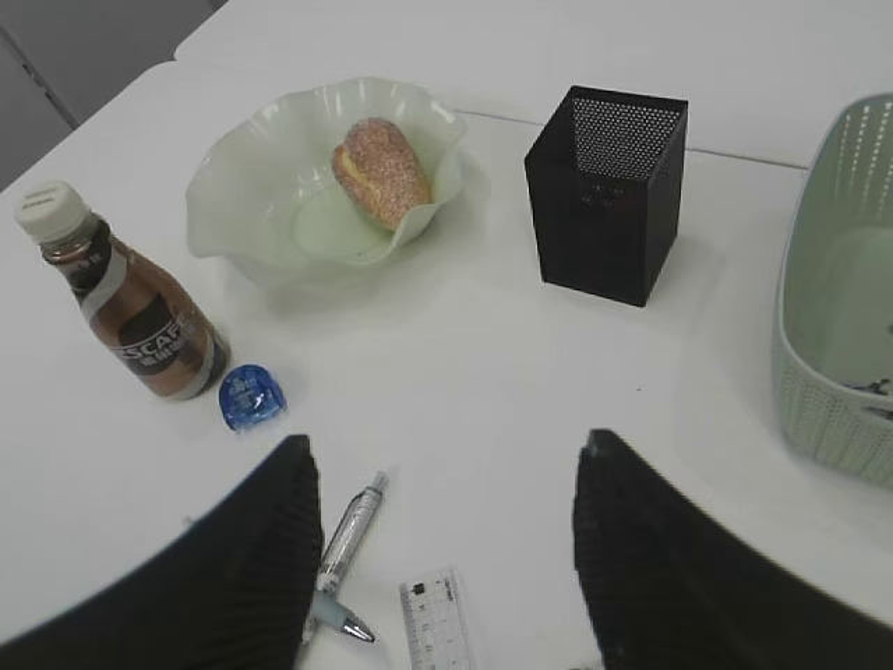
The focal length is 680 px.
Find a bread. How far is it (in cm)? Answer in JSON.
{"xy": [381, 170], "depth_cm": 49.2}
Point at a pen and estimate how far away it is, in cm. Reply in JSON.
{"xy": [341, 538], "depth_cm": 37.8}
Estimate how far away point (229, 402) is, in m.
0.440
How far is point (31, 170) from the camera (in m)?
0.704
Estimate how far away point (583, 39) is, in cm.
63.8
